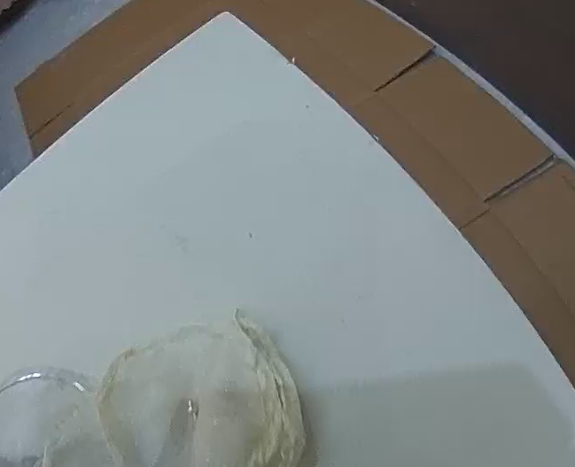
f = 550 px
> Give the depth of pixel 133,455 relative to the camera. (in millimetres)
130 mm.
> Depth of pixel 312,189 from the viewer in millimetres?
171 mm.
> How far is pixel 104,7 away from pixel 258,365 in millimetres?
1270 mm.
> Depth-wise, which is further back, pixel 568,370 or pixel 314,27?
Pixel 314,27.
